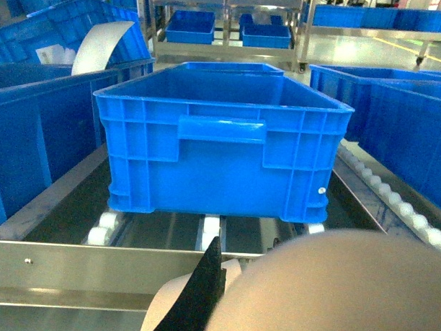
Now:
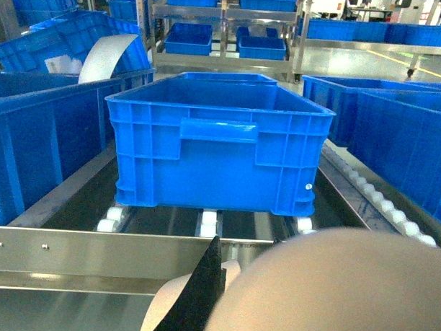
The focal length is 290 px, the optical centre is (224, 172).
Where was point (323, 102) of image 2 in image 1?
[333, 94]
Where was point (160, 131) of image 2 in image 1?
[156, 130]
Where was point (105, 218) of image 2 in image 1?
[97, 225]
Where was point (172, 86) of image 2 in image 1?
[171, 77]
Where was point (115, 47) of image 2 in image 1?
[110, 36]
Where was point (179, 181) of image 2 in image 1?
[178, 185]
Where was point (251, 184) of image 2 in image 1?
[258, 188]
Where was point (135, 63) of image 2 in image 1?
[132, 52]
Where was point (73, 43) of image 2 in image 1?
[65, 31]
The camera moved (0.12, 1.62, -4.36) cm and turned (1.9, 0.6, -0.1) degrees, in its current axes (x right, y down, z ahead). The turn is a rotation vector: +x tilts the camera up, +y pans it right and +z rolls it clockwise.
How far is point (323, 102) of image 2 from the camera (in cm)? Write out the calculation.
In image 1: (333, 94)
Lens distortion: small
Corrected for the turn = (333, 94) rotated by (-1.9, -0.6, 0.1) degrees = (329, 105)
Shift in x = 329 - 323 = 6 px, too small to triangulate
Estimated depth ≈ 94.8 cm
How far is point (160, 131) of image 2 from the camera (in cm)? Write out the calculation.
In image 1: (156, 130)
Lens distortion: small
Corrected for the turn = (156, 130) rotated by (-1.9, -0.6, 0.1) degrees = (153, 140)
Shift in y = 140 - 131 = 9 px, too small to triangulate
Estimated depth ≈ 39.1 cm
